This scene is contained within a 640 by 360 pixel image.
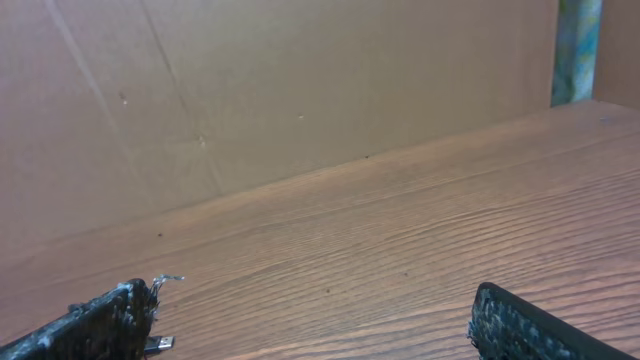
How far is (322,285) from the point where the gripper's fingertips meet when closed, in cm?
27.7

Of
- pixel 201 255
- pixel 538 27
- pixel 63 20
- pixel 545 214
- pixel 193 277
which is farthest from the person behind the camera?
pixel 538 27

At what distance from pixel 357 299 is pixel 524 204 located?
240 millimetres

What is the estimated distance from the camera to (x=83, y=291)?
469mm

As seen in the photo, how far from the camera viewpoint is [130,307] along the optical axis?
82mm

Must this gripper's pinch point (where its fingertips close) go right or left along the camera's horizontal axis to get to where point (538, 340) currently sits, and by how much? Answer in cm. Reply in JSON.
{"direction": "right", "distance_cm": 4.8}

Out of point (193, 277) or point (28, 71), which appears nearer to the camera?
point (193, 277)

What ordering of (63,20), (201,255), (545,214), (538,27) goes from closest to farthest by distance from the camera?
(545,214) → (201,255) → (63,20) → (538,27)

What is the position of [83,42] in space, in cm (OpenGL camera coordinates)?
(-38.2, 22.2, -52.5)

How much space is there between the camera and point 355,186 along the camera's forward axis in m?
0.55

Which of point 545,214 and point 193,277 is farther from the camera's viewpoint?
point 193,277

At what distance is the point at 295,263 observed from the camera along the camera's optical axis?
40.5cm

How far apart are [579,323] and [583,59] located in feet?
1.85

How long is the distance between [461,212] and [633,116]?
1.210 feet

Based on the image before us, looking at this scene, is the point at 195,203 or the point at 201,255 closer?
the point at 201,255

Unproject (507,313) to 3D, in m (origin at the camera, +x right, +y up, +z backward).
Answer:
(0.047, -0.033, -0.079)

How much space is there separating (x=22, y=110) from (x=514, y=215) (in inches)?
30.95

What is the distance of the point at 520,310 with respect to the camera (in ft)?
0.25

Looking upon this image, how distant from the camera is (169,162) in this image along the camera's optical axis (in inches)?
24.34

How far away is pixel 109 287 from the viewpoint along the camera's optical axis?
46.2 centimetres

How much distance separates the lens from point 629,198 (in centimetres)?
35.7

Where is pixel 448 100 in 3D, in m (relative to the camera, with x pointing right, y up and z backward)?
(0.245, 0.145, -0.602)

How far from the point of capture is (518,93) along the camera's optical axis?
60.5cm

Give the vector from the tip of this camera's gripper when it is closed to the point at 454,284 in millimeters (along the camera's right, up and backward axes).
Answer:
(134, -69, -220)

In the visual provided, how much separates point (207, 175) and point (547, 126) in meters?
0.63

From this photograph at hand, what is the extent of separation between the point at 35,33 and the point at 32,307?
42.4cm

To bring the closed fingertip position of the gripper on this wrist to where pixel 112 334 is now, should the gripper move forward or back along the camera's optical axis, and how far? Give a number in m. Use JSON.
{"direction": "back", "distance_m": 0.019}
